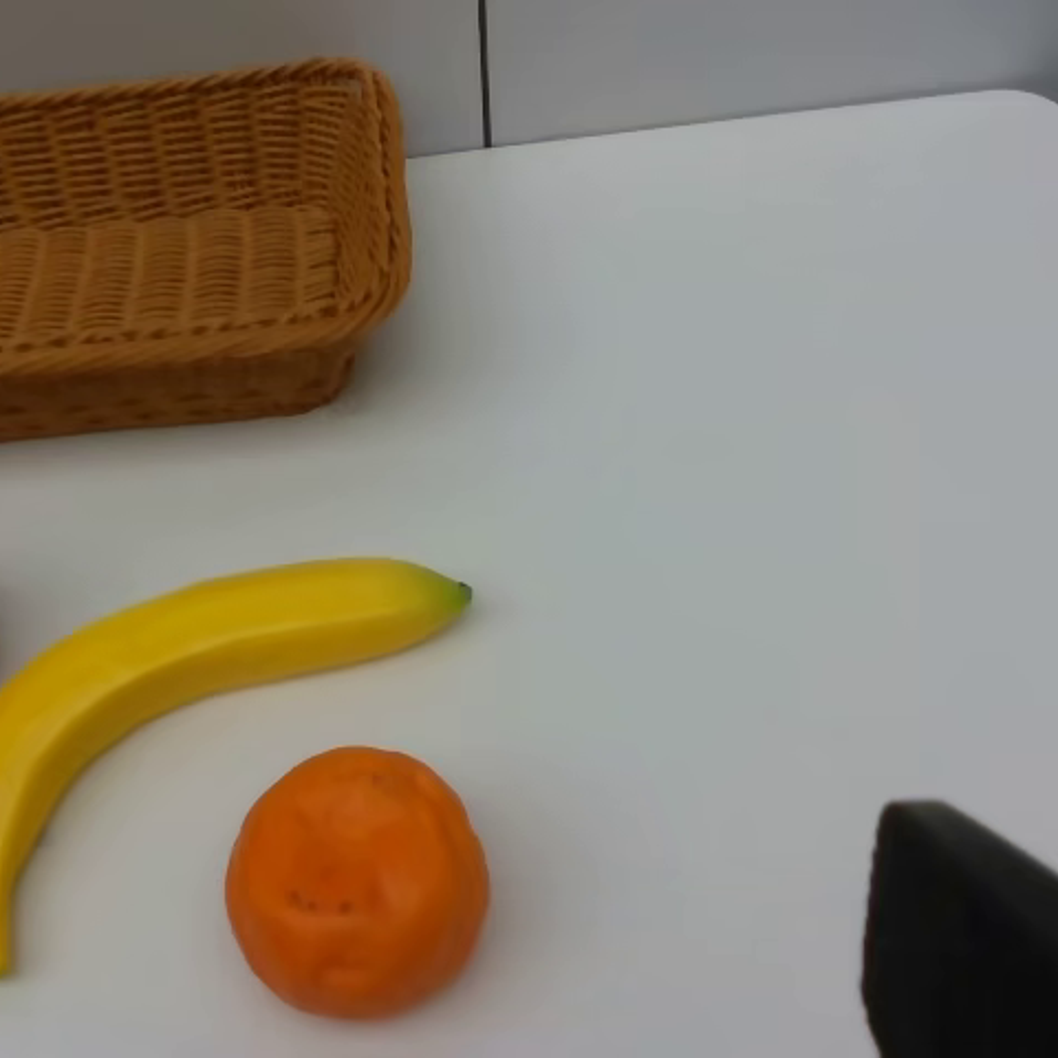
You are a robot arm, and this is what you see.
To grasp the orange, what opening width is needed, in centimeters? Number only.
7.1
